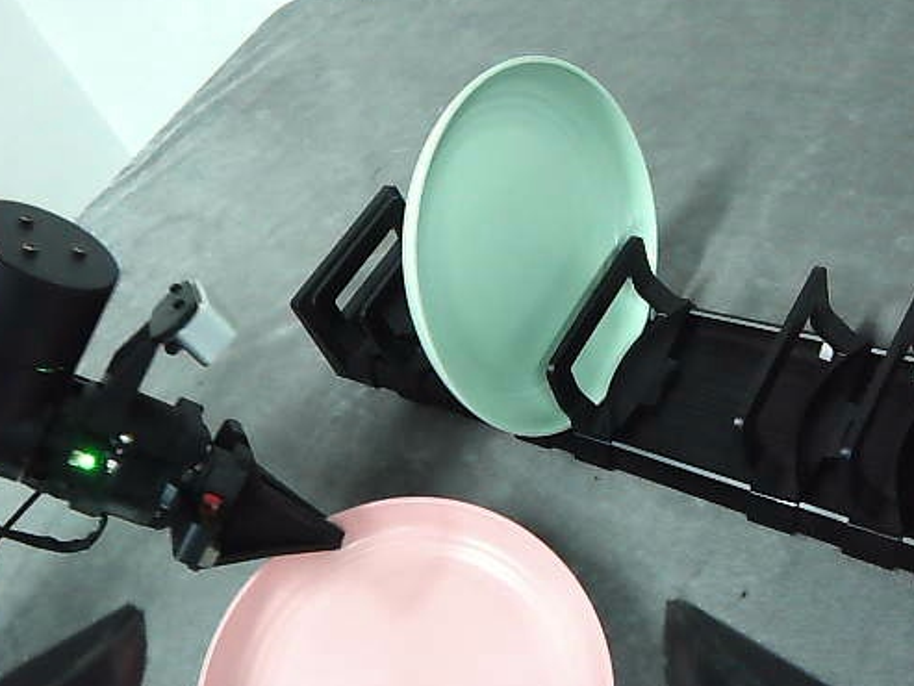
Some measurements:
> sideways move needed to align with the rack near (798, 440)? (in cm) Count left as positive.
-19.7
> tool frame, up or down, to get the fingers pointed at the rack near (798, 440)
down
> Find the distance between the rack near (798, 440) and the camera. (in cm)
42.1
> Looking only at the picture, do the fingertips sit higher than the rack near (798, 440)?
no
